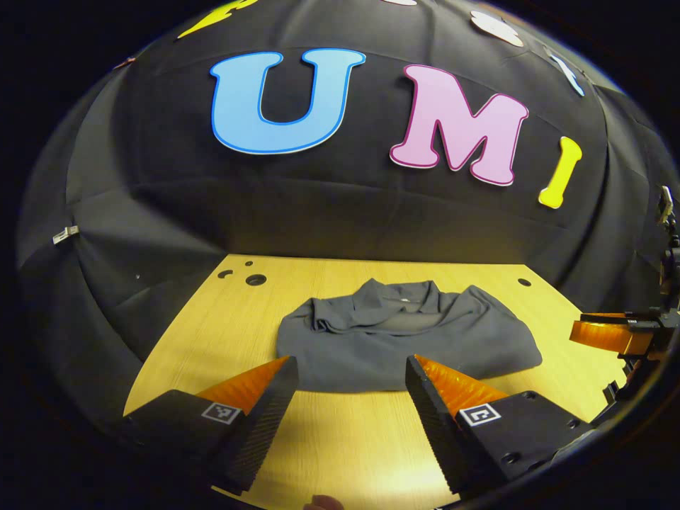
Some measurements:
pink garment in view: false
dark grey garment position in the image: (397, 340)
